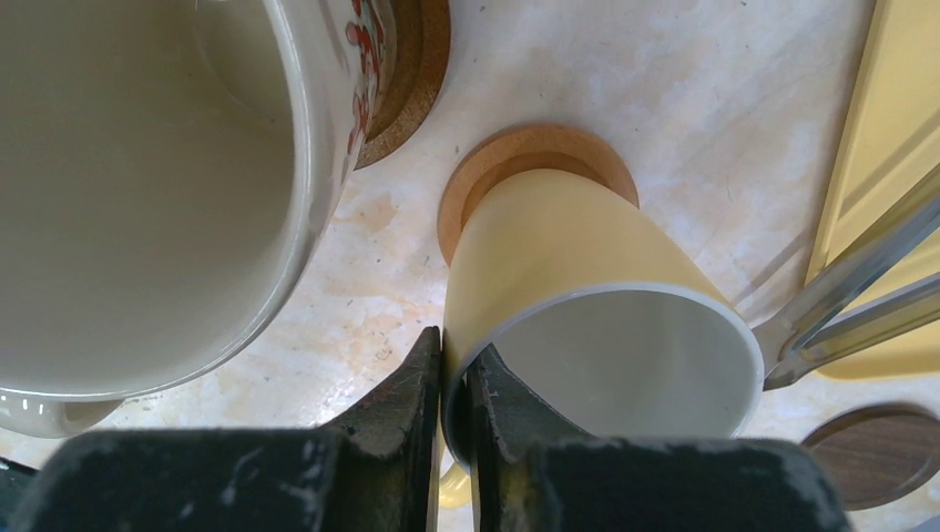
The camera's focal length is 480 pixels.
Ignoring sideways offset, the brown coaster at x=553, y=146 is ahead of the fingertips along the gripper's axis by 8 centimetres.
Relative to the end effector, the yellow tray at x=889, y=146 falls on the right.
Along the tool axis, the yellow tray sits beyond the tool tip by 9 centimetres.
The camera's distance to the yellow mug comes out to 18 centimetres.
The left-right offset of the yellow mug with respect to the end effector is 6 centimetres right.
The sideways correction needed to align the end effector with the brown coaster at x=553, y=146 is 4 centimetres right.
